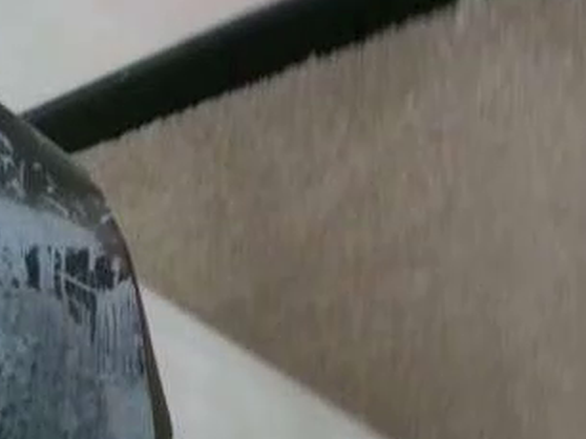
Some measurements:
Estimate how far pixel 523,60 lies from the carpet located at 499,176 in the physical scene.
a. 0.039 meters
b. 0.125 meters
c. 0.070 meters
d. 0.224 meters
c.
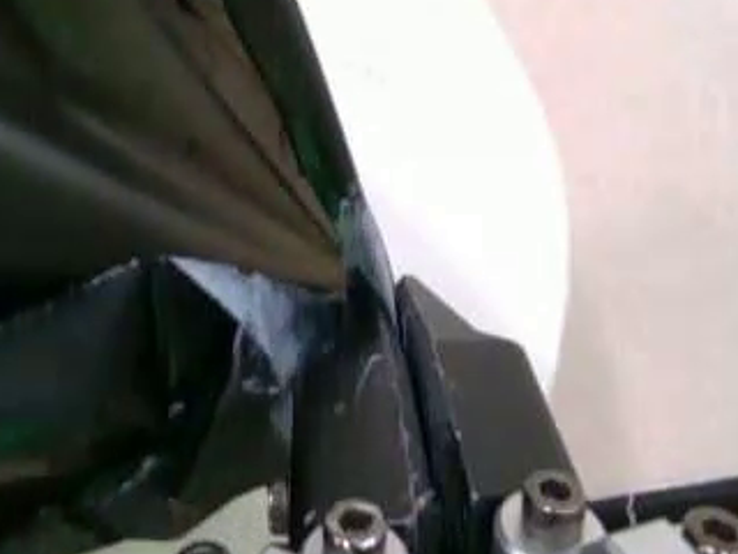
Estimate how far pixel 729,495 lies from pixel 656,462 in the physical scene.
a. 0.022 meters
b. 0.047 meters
b.
